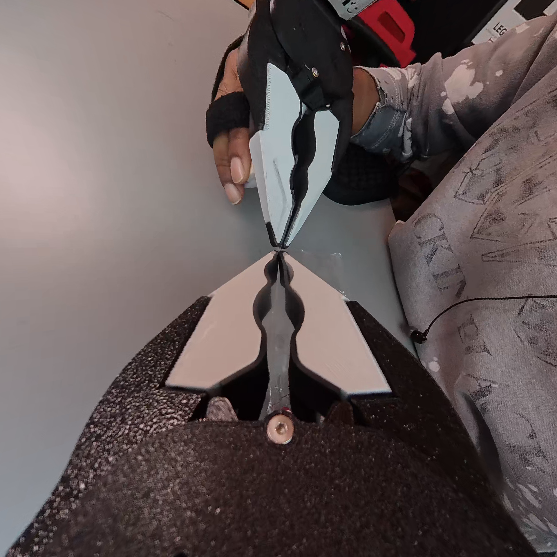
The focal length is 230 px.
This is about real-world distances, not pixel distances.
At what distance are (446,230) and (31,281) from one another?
35.2 cm

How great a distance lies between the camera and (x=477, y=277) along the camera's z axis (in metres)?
0.23

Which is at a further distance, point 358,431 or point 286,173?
point 286,173

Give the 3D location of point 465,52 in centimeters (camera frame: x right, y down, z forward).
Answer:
(22.5, -27.2, 28.1)

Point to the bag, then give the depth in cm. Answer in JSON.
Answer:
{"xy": [278, 346], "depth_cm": 18.4}

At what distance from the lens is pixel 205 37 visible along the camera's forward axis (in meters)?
0.33

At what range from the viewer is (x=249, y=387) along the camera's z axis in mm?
72

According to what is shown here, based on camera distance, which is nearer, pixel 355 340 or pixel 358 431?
pixel 358 431

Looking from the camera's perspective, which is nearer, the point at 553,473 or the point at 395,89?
the point at 553,473

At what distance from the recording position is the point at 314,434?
51mm

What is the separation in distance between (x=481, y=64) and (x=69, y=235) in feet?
1.44

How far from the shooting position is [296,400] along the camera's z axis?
0.17 metres

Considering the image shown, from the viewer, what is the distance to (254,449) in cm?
4.8

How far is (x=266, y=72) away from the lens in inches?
5.16

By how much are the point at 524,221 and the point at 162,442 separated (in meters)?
0.30

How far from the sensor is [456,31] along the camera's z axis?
729 mm

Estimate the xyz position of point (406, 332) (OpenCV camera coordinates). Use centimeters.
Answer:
(14.2, 6.0, 26.0)

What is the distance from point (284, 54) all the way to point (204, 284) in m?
0.16
